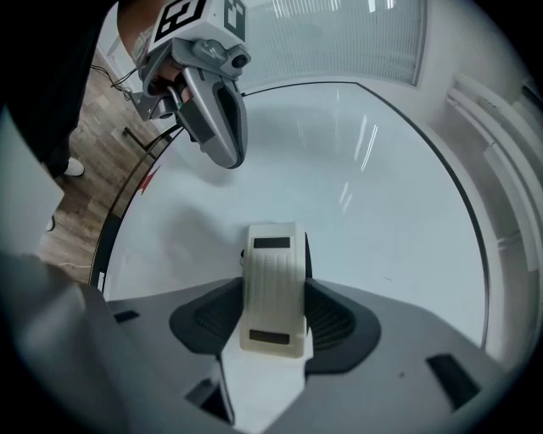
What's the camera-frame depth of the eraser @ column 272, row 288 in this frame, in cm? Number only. 8.9
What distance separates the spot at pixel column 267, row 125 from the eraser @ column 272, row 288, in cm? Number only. 35.7
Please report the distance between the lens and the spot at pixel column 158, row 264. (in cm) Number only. 17.3
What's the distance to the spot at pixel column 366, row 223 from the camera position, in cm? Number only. 13.1
